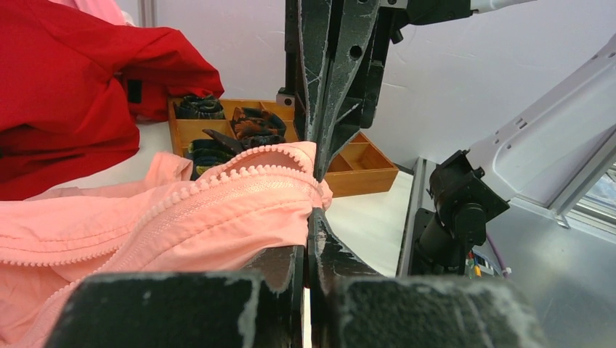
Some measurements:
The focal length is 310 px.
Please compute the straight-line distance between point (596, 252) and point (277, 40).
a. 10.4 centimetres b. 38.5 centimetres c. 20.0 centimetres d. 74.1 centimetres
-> d
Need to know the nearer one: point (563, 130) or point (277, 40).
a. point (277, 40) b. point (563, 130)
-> b
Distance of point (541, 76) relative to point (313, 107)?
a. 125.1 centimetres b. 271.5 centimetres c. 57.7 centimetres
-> c
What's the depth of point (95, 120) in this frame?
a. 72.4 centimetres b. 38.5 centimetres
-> b
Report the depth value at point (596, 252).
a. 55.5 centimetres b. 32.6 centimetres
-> a
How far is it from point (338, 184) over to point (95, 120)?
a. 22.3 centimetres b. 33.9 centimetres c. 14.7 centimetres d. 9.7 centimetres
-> b
